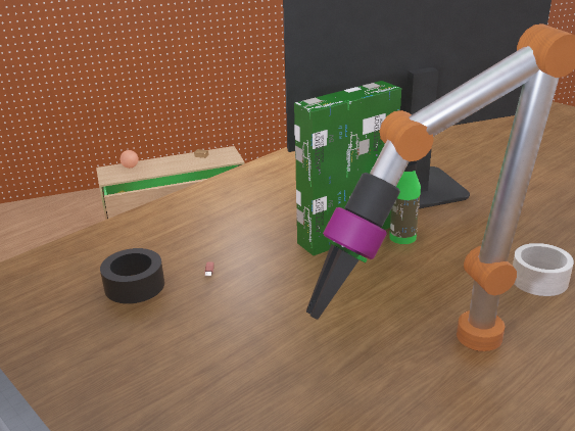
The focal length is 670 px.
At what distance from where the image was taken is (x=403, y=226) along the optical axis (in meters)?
1.318

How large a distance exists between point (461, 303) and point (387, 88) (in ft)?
1.349

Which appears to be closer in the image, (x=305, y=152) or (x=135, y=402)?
(x=135, y=402)

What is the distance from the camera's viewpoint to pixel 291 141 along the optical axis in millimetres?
1381

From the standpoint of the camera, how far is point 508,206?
949 millimetres

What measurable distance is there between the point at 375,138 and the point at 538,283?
1.262 ft

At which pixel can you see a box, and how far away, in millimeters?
(336, 153), 1233 millimeters

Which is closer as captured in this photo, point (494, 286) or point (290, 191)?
point (494, 286)

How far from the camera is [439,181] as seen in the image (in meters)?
1.552

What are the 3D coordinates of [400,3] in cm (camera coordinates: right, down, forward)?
(21.6, -40.5, 131.9)

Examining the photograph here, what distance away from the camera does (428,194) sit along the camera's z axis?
4.911ft

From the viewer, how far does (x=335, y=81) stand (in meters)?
1.350

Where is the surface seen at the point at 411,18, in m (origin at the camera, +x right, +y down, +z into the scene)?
(0.239, -0.382, 1.341)

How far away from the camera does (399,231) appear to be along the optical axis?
132.6 centimetres

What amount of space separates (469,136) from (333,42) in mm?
634

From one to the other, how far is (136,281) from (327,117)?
44.1 cm

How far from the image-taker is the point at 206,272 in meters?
1.256

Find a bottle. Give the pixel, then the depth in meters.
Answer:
(405, 207), 1.298 meters

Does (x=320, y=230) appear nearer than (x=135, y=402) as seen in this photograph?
No
